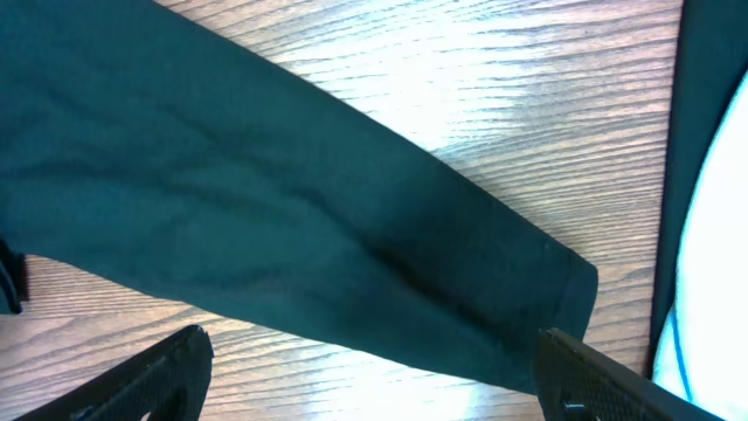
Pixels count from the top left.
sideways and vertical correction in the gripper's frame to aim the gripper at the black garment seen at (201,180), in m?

Shift 0.12 m left and 0.02 m down.

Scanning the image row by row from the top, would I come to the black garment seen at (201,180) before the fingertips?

Yes.

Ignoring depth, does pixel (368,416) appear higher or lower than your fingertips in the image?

In the image, pixel (368,416) appears lower than the fingertips.

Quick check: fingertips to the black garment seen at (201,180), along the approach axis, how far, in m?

0.18 m forward.

